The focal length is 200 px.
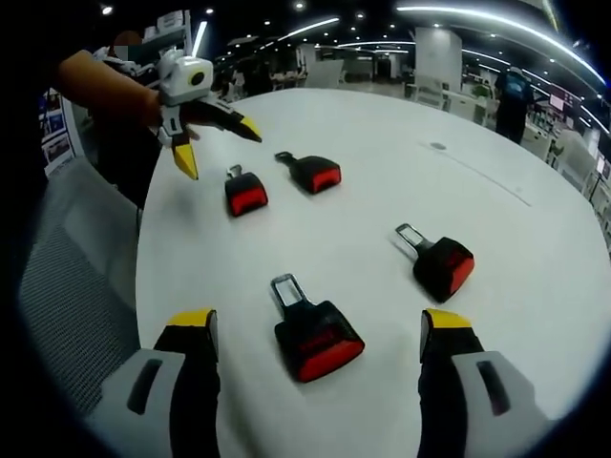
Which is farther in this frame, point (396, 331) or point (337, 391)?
point (396, 331)

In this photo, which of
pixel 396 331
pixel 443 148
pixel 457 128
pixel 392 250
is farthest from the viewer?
pixel 457 128

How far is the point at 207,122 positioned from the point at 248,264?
23.0 centimetres

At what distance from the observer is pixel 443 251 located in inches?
6.08

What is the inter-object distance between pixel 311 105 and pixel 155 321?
857 millimetres

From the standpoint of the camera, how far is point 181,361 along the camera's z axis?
5.6 centimetres

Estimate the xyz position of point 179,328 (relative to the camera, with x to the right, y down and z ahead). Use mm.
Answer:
(-67, 52, 77)

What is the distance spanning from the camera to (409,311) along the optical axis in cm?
15.1

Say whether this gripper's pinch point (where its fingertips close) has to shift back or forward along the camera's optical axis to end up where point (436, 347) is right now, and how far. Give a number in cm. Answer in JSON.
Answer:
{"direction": "back", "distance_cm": 6.0}

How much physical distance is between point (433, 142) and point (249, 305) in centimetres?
55.6

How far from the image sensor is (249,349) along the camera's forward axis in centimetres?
13.7

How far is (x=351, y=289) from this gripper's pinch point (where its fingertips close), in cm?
5.9

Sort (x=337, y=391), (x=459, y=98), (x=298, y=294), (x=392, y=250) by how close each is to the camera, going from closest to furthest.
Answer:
(x=337, y=391) < (x=298, y=294) < (x=392, y=250) < (x=459, y=98)

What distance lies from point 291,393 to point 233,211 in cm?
22.0

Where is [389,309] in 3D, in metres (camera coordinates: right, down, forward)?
(0.068, 0.072, 0.155)

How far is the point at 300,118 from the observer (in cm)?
59.1

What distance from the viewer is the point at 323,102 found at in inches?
30.37

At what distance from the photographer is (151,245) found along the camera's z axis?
23.4 cm

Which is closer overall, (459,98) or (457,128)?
(457,128)

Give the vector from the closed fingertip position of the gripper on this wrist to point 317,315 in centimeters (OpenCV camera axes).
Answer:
(0.1, 0.1, 0.7)

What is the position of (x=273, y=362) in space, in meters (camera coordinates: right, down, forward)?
(-0.029, 0.106, 0.130)

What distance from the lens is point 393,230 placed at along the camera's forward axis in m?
0.223

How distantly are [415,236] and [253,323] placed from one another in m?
0.187

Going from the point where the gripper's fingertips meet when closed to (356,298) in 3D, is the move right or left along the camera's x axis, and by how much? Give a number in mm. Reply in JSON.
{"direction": "right", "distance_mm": 36}

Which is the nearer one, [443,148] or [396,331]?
[396,331]

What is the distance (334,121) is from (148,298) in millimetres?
613

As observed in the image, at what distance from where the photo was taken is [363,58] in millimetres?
3843
